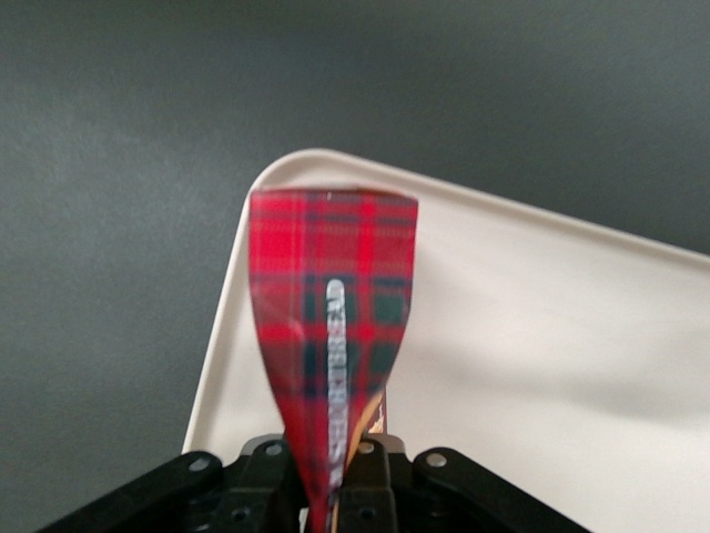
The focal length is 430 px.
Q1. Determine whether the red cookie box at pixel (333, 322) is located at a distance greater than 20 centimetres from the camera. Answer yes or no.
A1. no

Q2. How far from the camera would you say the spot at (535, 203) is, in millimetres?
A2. That's 227 millimetres.

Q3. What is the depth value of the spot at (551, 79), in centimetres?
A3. That's 23.0 centimetres.

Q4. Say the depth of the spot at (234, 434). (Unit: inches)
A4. That's 8.0 inches.

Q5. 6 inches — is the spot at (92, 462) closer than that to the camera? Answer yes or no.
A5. no

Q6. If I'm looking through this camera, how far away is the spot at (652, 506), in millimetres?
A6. Its depth is about 232 millimetres.

